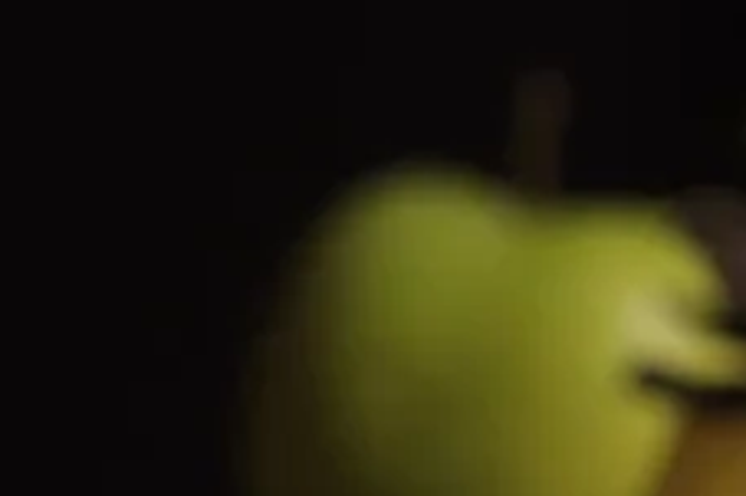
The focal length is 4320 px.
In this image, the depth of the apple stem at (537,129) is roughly 65 centimetres.
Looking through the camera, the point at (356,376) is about 62 centimetres away.
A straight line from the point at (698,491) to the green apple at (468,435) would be 9 centimetres long.
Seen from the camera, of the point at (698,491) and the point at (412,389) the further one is the point at (412,389).
